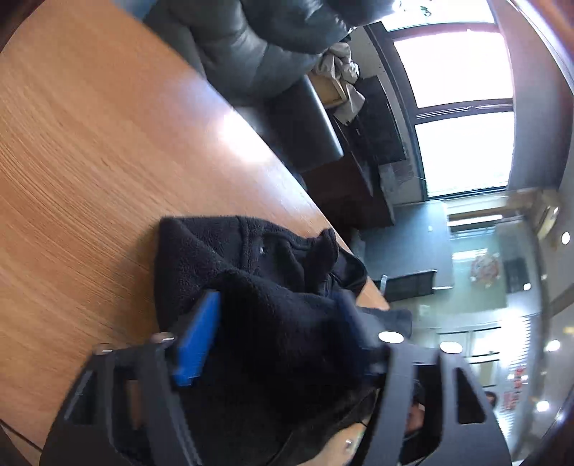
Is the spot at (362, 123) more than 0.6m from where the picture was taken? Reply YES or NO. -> YES
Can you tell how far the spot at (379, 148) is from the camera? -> about 1.170m
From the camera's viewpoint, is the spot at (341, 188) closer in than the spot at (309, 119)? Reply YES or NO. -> NO
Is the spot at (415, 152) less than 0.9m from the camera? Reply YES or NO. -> NO
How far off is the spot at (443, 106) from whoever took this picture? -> about 1.070m
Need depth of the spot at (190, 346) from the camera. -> about 0.063m
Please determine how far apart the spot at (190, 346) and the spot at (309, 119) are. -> about 0.804m
